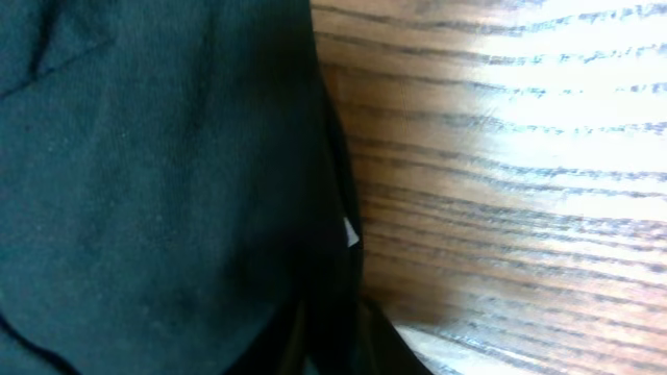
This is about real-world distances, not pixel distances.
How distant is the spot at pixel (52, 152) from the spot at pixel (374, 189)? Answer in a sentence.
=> The Euclidean distance from the spot at pixel (374, 189) to the spot at pixel (52, 152) measures 10.3 cm.
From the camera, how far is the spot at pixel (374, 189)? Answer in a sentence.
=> Looking through the camera, the spot at pixel (374, 189) is about 9.3 cm away.
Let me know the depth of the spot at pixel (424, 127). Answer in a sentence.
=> The depth of the spot at pixel (424, 127) is 8.6 cm.
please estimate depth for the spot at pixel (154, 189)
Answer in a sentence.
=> The range from the camera to the spot at pixel (154, 189) is 10.3 cm.
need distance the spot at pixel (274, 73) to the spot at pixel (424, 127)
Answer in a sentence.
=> The direct distance between the spot at pixel (274, 73) and the spot at pixel (424, 127) works out to 4.1 cm.
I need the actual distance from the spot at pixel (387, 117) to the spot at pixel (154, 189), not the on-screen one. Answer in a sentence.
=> The spot at pixel (387, 117) and the spot at pixel (154, 189) are 7.3 cm apart.
